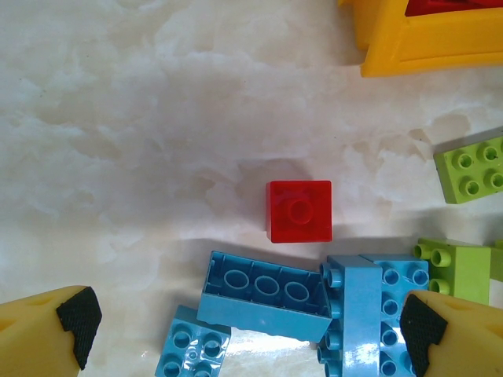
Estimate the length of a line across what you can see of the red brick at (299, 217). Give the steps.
Real size ≈ 3.2 cm
Opposite edges: (299, 180), (299, 242)
Apparent size = 242 − 180 = 62 px
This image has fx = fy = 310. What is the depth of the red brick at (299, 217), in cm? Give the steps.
Distance = focal length × real size ÷ apparent size = 310 × 3.2 ÷ 62 = 16.0 cm
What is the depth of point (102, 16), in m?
0.176
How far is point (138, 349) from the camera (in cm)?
17.5
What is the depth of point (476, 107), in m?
0.191
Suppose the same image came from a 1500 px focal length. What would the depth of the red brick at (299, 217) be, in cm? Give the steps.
Distance = focal length × real size ÷ apparent size = 1500 × 3.2 ÷ 62 = 77.4 cm
